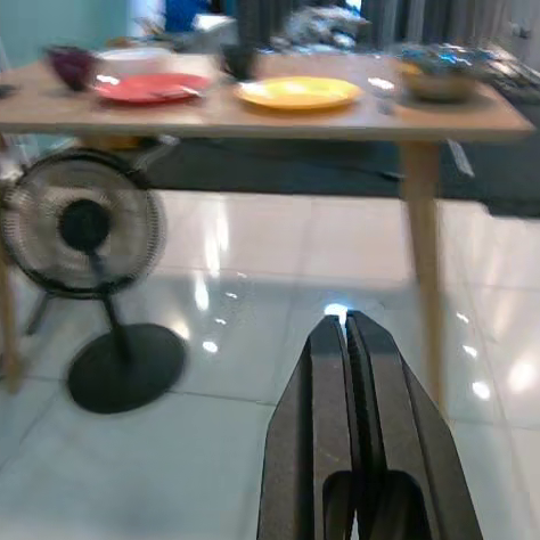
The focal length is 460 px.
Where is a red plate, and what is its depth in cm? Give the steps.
Position in the image: (174, 86)
Opposite edges: (97, 92), (207, 85)
Size in the image = √((207 - 97)² + (92 - 85)²) = 110 px
Real size ≈ 21.2 cm
Distance = focal length × real size / size in the image = 460 × 21.2 / 110 = 88.7 cm
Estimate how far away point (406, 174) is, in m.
0.833
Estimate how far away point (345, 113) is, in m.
0.777
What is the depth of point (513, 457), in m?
1.012
